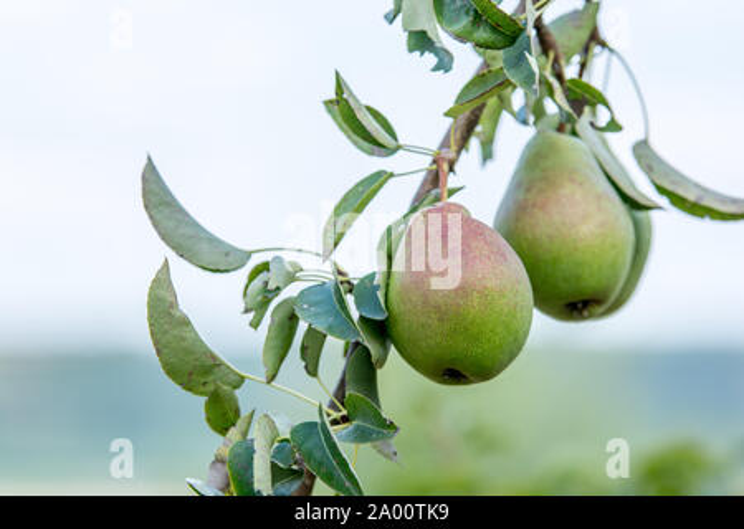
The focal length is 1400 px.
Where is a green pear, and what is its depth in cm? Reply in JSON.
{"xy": [567, 227], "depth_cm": 65.7}
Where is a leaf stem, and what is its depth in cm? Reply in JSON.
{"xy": [285, 390], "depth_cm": 58.2}
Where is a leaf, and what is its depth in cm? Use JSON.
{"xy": [184, 343], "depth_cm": 57.7}
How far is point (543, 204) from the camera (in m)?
0.663
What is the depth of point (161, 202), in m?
0.585
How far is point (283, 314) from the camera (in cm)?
58.0
